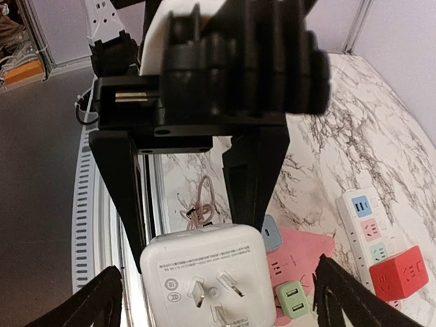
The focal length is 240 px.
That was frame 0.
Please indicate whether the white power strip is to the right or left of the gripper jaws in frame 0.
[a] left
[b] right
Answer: b
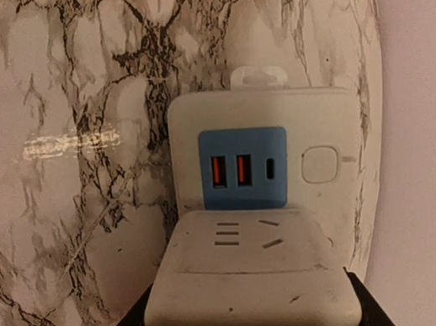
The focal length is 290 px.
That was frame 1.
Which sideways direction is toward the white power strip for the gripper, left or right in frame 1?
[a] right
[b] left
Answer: a
